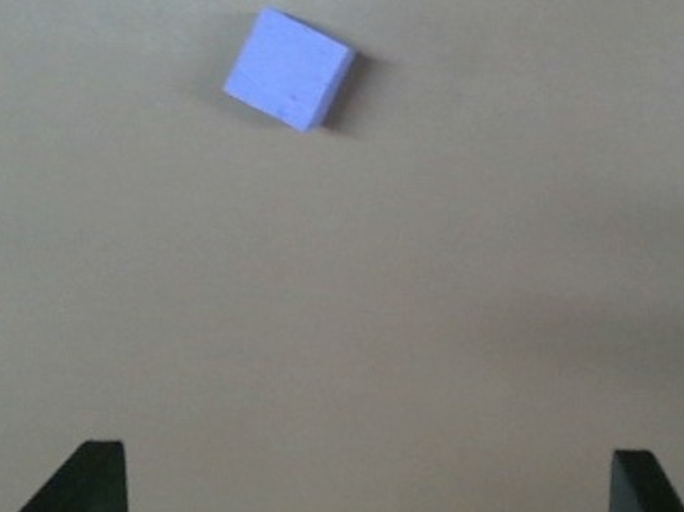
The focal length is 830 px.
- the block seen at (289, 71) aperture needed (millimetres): 64
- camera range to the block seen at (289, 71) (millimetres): 519
